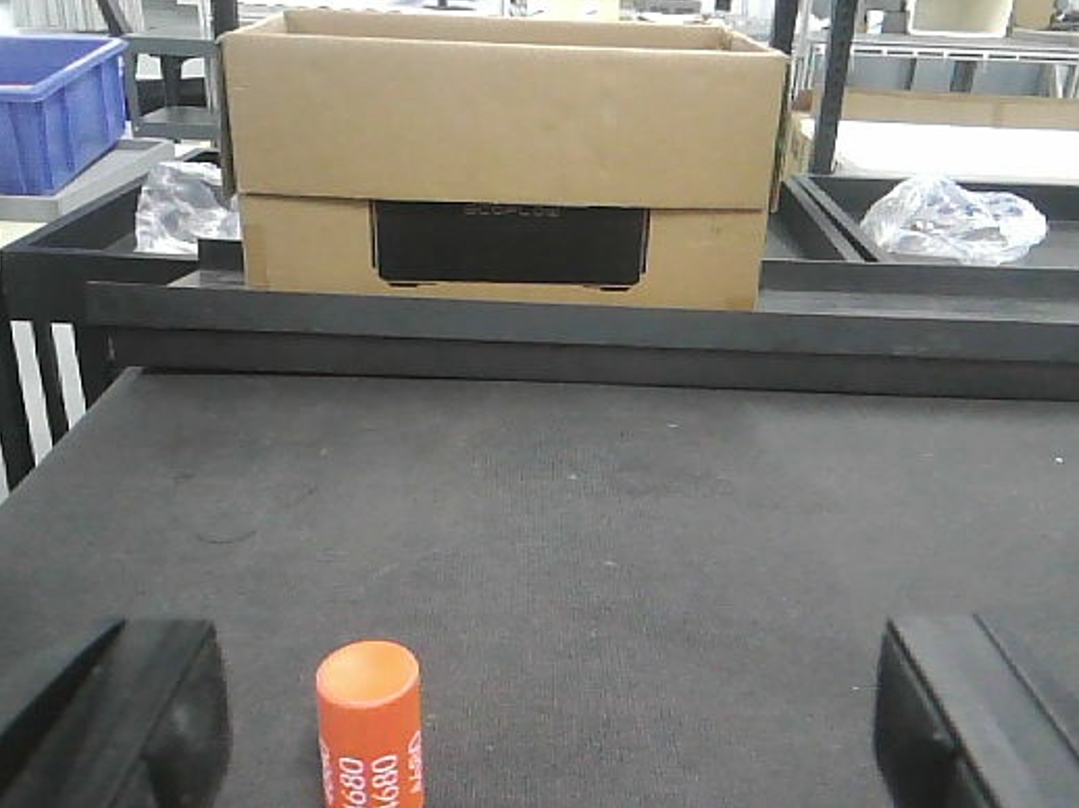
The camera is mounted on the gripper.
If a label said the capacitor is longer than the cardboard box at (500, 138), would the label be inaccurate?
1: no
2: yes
2: yes
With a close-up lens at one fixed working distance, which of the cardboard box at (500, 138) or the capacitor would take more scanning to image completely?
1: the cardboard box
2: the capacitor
1: the cardboard box
